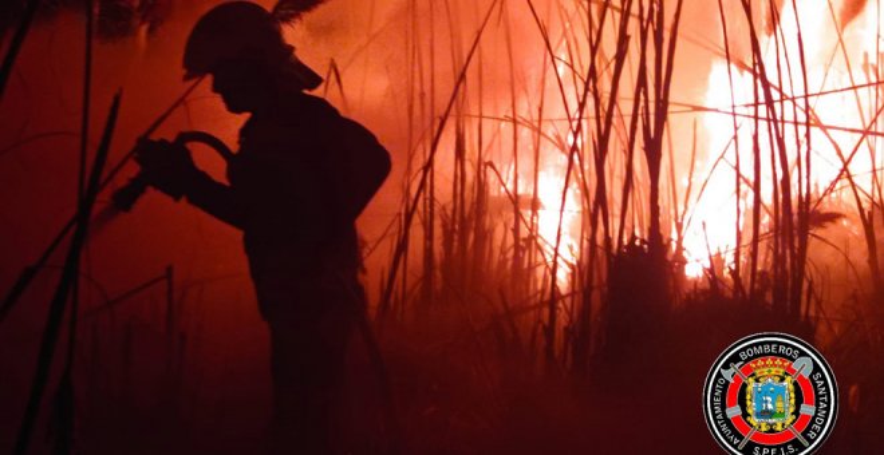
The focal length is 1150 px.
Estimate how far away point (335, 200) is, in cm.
330.1
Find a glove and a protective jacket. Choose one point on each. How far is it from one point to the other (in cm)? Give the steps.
Glove: pixel (166, 166), depth ≈ 307.8 cm
Protective jacket: pixel (299, 200), depth ≈ 327.8 cm
Offset across the image ≈ 34.1 cm
Depth offset = 327.8 - 307.8 = 20.0 cm
Distance = √(offset across the image² + depth offset²) = √(34.1² + 20.0²) = 39.5 cm
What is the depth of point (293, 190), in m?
3.263
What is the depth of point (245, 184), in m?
3.220
